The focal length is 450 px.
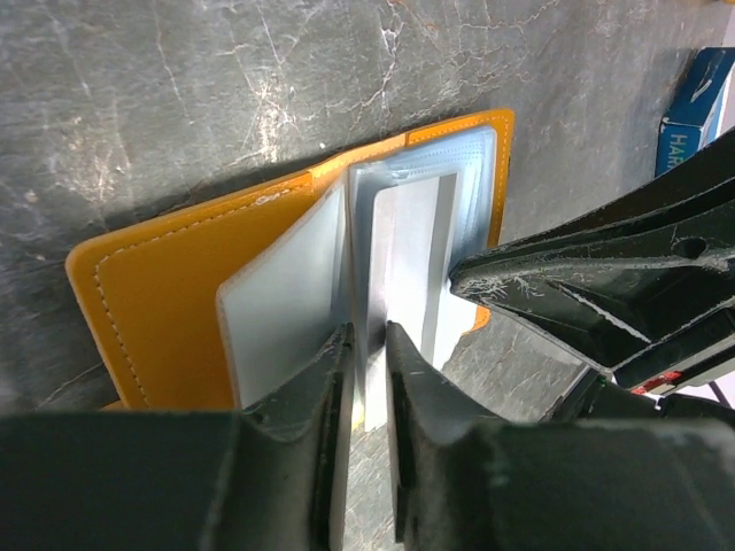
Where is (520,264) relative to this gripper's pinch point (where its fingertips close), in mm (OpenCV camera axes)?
(57, -24, 19)

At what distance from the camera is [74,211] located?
8.5cm

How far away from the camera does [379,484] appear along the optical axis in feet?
0.68

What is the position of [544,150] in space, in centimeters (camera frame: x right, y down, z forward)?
(9.0, -6.7, 23.8)

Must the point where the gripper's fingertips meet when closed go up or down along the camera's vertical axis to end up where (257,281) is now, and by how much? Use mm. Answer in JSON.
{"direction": "up", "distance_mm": 18}

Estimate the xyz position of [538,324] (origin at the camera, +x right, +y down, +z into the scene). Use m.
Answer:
(0.068, 0.020, 0.186)

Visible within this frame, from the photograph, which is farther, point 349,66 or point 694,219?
point 694,219

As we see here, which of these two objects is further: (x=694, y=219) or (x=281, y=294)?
(x=694, y=219)

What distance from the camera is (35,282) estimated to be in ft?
0.27

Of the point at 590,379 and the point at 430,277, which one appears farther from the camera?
the point at 590,379

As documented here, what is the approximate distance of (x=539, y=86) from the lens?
0.21m

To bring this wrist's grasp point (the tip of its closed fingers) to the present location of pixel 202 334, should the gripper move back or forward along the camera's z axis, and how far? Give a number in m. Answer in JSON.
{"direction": "back", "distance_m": 0.041}

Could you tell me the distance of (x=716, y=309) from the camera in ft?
0.52

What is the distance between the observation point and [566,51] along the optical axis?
0.22 meters

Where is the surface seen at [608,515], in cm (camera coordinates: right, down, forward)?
(1.5, 1.6, 2.9)

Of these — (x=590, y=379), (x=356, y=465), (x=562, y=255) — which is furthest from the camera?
(x=590, y=379)

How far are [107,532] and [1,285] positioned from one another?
0.238ft

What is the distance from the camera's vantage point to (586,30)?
23.3 cm

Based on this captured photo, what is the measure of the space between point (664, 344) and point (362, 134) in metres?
0.14

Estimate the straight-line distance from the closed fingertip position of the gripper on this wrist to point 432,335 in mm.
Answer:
45

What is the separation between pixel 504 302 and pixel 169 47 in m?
0.14

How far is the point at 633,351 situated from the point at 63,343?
19.2 cm

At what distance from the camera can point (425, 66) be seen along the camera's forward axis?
5.81 inches

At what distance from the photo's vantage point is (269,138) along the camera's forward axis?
0.11 m

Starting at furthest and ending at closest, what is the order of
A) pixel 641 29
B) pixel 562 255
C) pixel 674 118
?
pixel 674 118
pixel 641 29
pixel 562 255

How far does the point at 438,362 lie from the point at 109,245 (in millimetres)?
144
